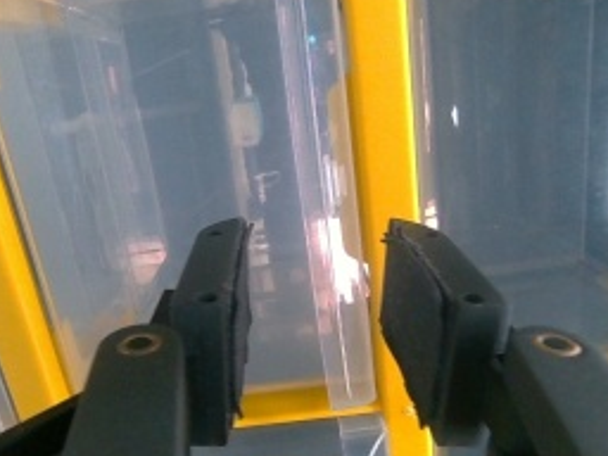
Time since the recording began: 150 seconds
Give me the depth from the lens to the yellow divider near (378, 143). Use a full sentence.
From the viewpoint of this photo, the yellow divider near (378, 143) is 11.5 centimetres away.
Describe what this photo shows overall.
Two dark gripper fingers reach in from the bottom of the view, in front of a yellow frame. Clear, shiny panels or bins sit within the frame, with bright reflections on their surfaces. The image is somewhat blurry.
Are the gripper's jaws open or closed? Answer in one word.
Open
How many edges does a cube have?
Twelve edges
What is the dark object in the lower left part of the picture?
It is one of the gripper's fingers.
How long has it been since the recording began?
It has been 150 seconds since the recording began.
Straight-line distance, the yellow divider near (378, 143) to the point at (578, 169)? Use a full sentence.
The straight-line distance between the yellow divider near (378, 143) and the point at (578, 169) is 10.7 centimetres.
